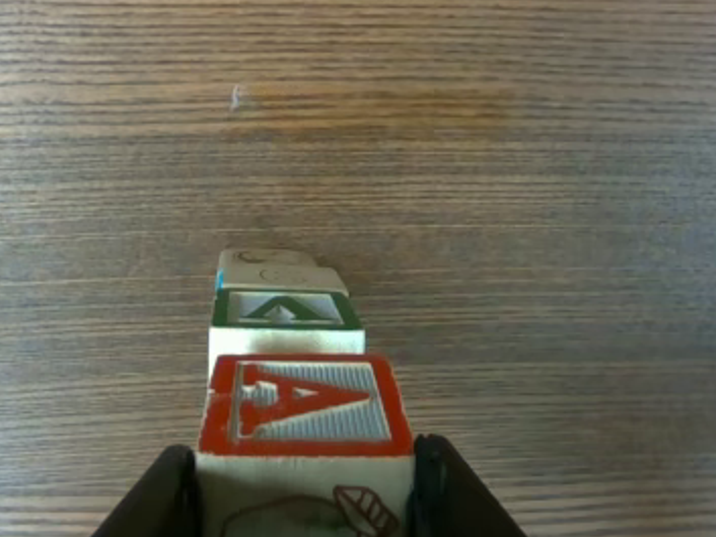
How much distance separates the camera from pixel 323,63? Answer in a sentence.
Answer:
Pixel 323,63 sits 20.0 cm from the camera.
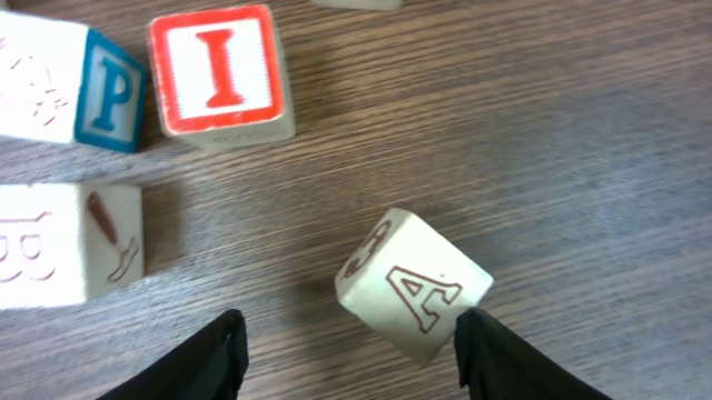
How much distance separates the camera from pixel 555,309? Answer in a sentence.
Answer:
Pixel 555,309 sits 12.7 cm from the camera.
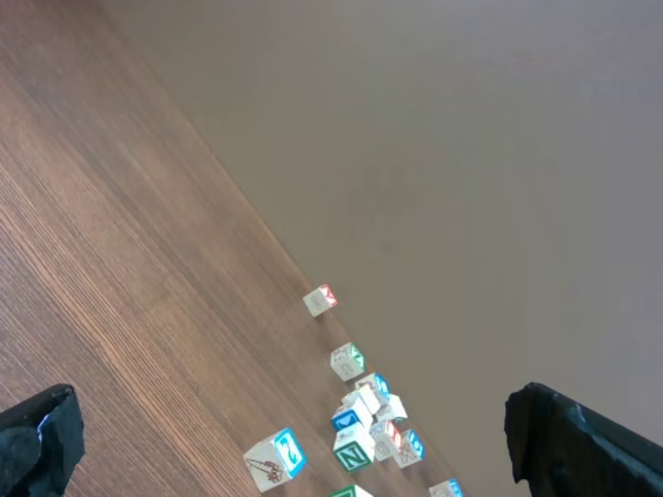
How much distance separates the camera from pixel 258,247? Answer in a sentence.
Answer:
Pixel 258,247 sits 56.8 cm from the camera.
